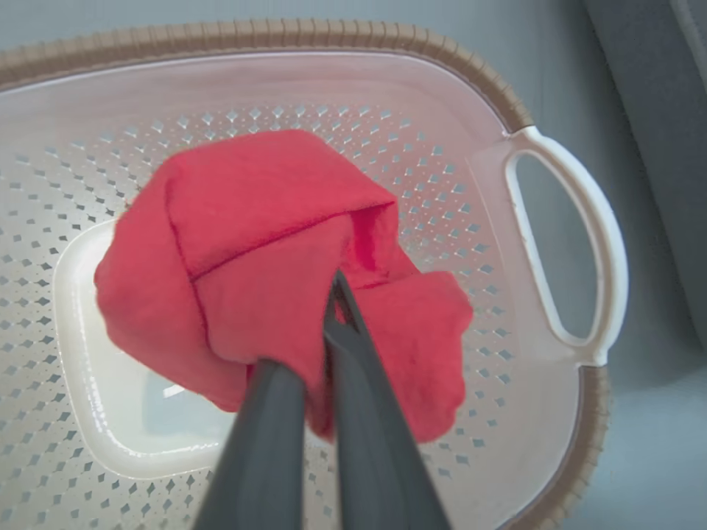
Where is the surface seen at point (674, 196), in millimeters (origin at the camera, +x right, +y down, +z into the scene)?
(293, -63, 335)

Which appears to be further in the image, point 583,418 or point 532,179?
point 532,179

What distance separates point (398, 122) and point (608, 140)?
333 mm

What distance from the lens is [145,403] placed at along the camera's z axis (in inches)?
9.07

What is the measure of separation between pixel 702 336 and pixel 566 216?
0.542ft

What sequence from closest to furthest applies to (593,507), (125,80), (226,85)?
(125,80)
(226,85)
(593,507)

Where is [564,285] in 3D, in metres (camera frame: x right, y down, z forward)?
(0.206, 0.020, 0.364)

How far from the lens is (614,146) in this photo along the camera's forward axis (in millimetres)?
410

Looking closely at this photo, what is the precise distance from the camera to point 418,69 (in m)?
0.174

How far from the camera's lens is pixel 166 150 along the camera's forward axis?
7.16 inches

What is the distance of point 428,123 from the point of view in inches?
7.87

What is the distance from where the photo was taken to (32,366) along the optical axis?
0.633 feet

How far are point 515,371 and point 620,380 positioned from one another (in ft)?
0.821

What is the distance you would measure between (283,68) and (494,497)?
0.218m

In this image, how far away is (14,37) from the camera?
243 mm

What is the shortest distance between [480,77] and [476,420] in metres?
0.183

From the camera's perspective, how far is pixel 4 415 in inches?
6.54

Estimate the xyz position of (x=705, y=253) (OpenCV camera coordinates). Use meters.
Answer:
(0.306, -0.010, 0.321)

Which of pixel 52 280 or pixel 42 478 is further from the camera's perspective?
pixel 52 280

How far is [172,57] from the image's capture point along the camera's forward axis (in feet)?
0.442

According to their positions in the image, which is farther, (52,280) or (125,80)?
(52,280)

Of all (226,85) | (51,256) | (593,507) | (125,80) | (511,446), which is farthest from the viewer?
(593,507)

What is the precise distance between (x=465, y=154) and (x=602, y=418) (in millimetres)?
142
